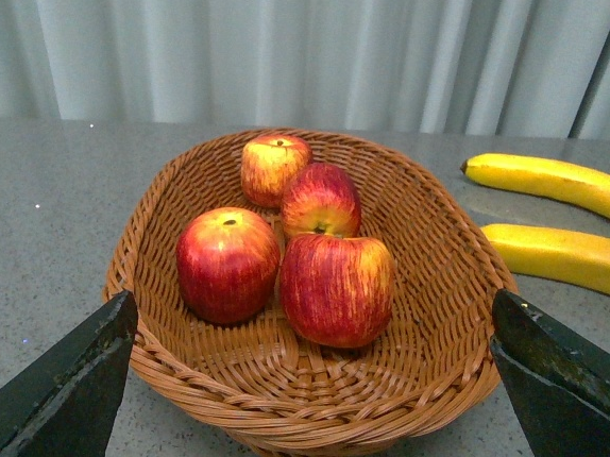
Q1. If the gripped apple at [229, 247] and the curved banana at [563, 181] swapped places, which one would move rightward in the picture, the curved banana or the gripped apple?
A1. The gripped apple

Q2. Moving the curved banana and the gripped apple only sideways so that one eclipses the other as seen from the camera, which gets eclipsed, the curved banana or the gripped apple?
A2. The curved banana

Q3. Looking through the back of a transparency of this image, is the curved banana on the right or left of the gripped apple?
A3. Left

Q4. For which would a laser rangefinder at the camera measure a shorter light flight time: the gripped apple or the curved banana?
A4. The gripped apple

